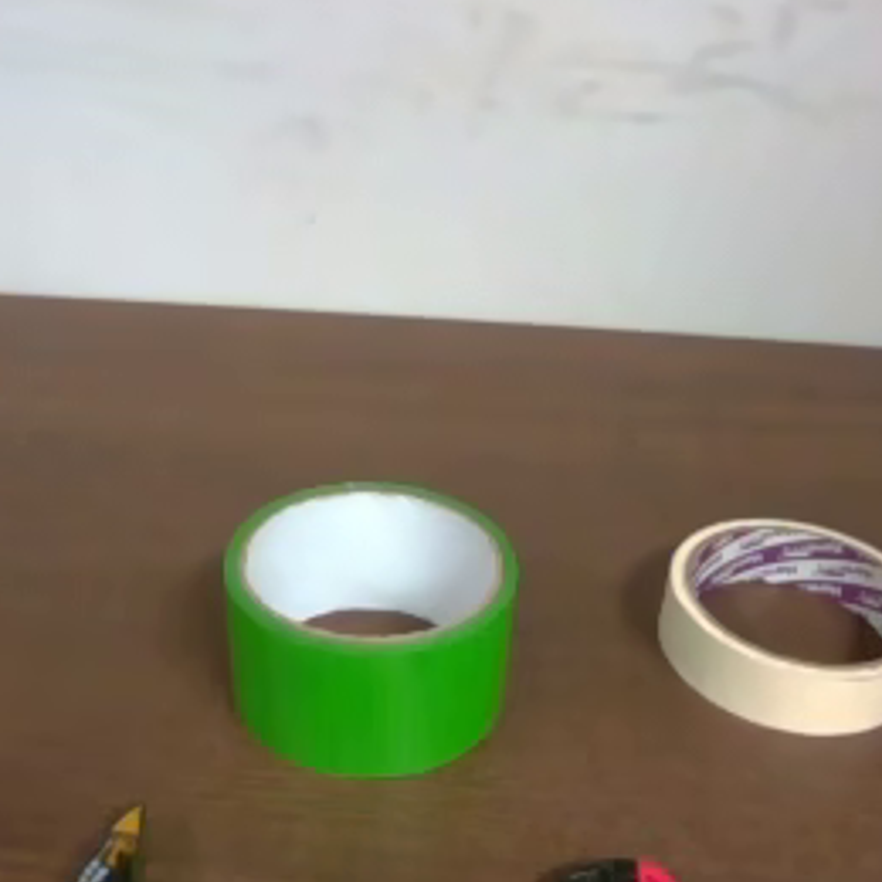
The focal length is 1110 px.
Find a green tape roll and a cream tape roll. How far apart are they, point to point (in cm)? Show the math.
Green tape roll: at (368, 703), depth ≈ 31.4 cm
Cream tape roll: at (805, 697), depth ≈ 34.8 cm
Difference in the image plane ≈ 13.7 cm
Depth difference = 34.8 - 31.4 = 3.4 cm
Total distance = √(difference in the image plane² + depth difference²) = √(13.7² + 3.4²) = 14.1 cm
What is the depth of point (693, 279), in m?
0.597
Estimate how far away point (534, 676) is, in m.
0.374
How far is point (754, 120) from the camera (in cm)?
55.0
